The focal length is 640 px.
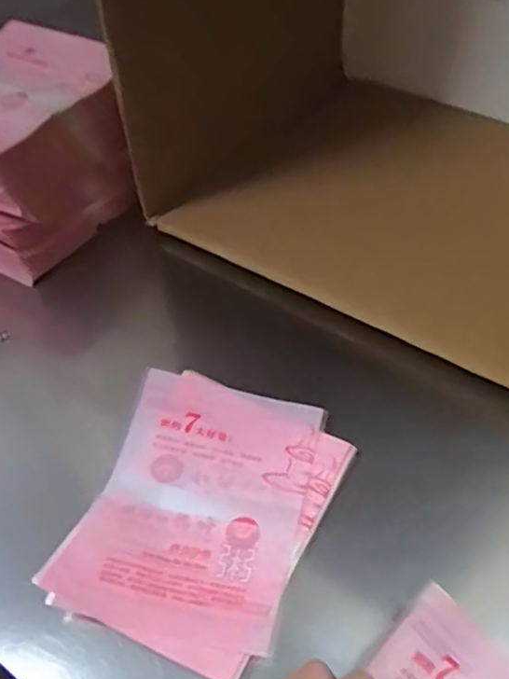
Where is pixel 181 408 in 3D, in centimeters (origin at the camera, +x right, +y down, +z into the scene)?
(-4.7, 4.7, 41.4)

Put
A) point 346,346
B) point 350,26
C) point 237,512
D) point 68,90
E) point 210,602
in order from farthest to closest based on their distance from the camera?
point 350,26
point 68,90
point 346,346
point 237,512
point 210,602

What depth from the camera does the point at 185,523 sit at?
367 mm

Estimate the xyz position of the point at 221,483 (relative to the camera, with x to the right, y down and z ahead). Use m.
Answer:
(-0.020, 0.089, 0.383)

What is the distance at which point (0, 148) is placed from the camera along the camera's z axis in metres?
0.459

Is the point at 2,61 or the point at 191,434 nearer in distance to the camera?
the point at 191,434

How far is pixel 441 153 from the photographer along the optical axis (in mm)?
534

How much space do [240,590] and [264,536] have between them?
34 millimetres

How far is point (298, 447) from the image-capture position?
1.313 ft

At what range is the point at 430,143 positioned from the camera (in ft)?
1.765

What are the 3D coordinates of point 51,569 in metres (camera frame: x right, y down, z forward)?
(-0.111, 0.127, 0.342)

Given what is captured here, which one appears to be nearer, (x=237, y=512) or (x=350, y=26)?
(x=237, y=512)

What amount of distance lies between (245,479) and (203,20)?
300 mm

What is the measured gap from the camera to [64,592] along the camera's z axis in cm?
33.3

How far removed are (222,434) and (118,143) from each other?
27.1cm

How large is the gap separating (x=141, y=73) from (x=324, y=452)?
0.926ft

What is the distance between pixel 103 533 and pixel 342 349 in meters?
0.221

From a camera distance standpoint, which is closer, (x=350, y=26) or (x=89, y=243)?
(x=89, y=243)

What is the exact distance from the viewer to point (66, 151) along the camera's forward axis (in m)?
0.508

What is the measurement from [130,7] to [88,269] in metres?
0.228

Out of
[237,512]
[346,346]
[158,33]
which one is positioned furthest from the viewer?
[346,346]

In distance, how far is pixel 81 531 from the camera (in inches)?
14.06

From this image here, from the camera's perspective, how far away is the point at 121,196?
1.823 feet
